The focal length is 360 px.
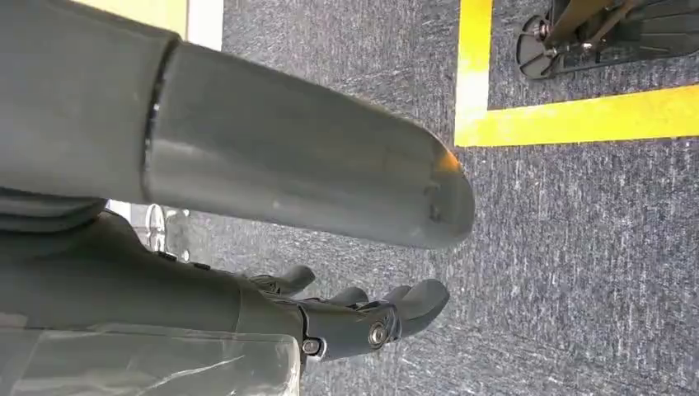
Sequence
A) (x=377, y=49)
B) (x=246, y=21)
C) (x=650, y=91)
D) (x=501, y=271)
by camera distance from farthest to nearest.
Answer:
1. (x=246, y=21)
2. (x=377, y=49)
3. (x=501, y=271)
4. (x=650, y=91)

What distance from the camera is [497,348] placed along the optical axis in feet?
2.204

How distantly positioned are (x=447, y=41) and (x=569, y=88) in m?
0.264

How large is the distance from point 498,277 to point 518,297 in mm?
48

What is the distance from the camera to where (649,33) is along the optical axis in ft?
1.580

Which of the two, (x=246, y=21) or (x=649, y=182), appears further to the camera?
(x=246, y=21)

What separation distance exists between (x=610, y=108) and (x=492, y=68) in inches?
8.28

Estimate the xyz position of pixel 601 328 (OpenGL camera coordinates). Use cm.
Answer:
(39.2, -20.0, -55.0)

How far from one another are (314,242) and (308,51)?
562 mm

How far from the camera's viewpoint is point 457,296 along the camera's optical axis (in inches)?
28.68

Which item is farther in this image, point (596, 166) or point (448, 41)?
point (448, 41)

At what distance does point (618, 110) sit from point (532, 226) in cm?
21.8

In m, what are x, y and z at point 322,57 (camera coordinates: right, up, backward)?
(-0.077, 0.404, -1.005)

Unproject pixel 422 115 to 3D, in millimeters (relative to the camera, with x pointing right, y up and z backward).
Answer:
(158, 185, -778)

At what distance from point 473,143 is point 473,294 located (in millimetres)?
299

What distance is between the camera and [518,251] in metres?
0.638

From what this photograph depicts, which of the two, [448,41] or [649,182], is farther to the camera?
[448,41]

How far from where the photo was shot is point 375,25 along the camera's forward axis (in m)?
0.860

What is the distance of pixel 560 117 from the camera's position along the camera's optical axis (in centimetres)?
58.6

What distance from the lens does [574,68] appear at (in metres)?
0.554

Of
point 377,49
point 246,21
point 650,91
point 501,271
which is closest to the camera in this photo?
point 650,91

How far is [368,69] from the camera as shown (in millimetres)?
884

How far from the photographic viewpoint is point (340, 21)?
37.24 inches
